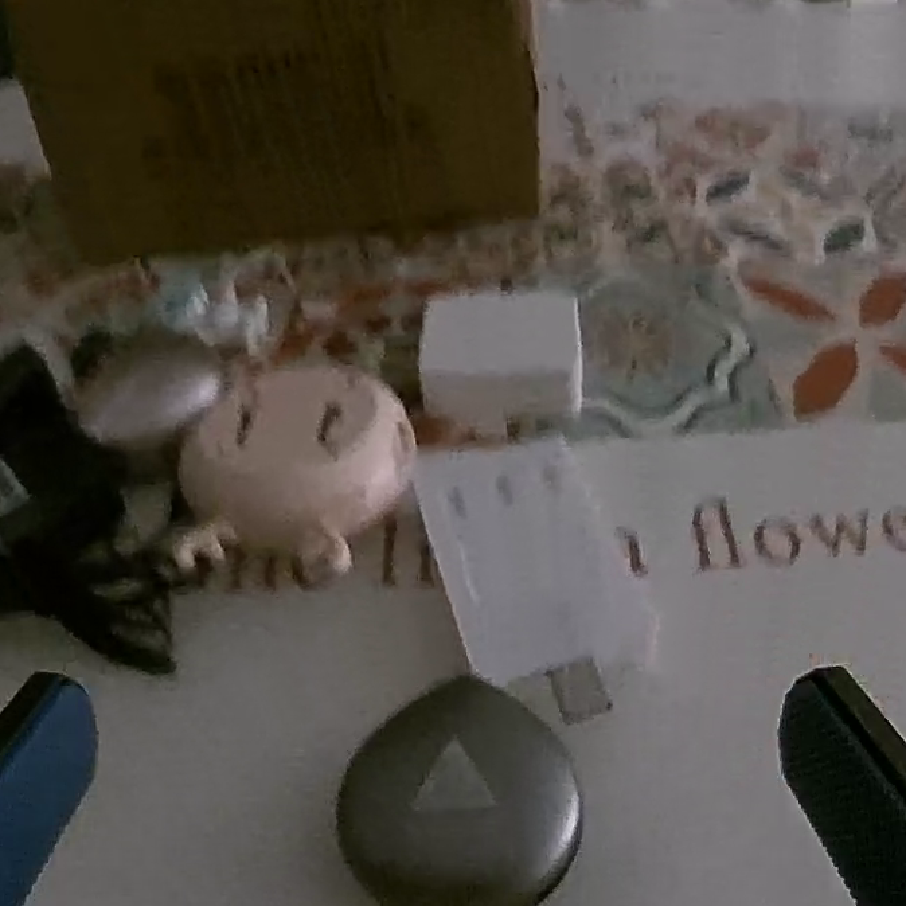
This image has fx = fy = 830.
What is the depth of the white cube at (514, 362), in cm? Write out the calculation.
Real size ≈ 5.3 cm
Edges: (420, 362), (581, 362)
Apparent size = 581 - 420 = 161 px
Depth = focal length · real size / apparent size = 830 · 5.3 / 161 = 27.3 cm
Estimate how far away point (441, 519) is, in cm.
23.1
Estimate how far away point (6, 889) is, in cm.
7.7
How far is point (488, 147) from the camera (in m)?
0.341
